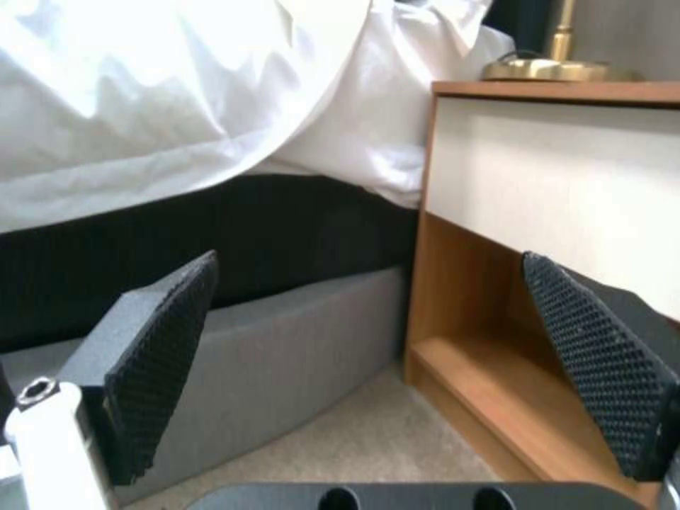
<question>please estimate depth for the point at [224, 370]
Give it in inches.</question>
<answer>About 19.8 in</answer>
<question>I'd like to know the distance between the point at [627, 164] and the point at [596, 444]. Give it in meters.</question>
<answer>About 0.349 m</answer>
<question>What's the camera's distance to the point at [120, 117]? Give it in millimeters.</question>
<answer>About 319 mm</answer>
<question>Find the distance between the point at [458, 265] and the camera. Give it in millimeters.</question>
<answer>About 712 mm</answer>
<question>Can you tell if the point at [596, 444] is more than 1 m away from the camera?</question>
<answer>No</answer>
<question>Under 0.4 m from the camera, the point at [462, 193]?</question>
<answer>No</answer>
